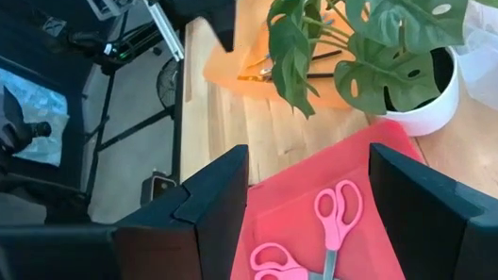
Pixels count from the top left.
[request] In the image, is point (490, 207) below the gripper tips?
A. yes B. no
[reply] A. yes
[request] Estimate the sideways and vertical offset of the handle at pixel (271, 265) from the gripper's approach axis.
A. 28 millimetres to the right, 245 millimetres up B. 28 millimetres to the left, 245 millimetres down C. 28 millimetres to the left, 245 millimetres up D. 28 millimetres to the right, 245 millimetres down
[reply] B. 28 millimetres to the left, 245 millimetres down
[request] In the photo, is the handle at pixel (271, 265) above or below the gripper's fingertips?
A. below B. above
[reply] A. below
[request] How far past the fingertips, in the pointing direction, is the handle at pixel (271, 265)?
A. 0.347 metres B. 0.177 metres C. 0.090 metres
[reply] B. 0.177 metres
